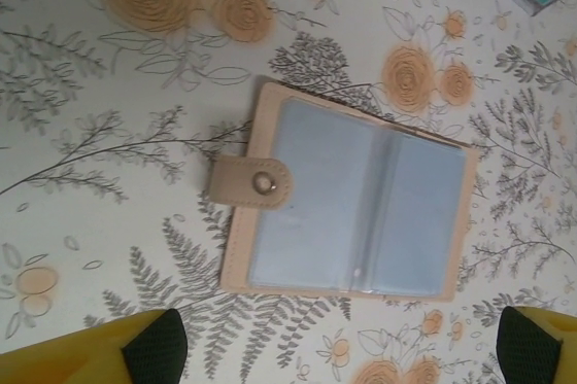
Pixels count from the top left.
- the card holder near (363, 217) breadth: 4.0 inches.
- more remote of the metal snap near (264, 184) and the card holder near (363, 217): The card holder.
